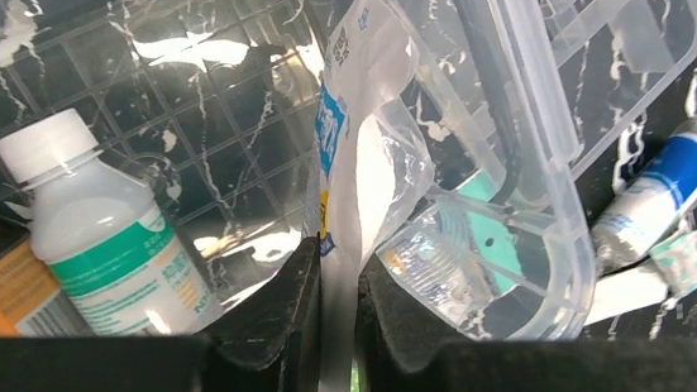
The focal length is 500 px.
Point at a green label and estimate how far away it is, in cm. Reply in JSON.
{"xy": [129, 249], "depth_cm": 17.3}
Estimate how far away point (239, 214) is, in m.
0.228
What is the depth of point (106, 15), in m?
0.196
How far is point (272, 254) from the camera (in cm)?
23.7
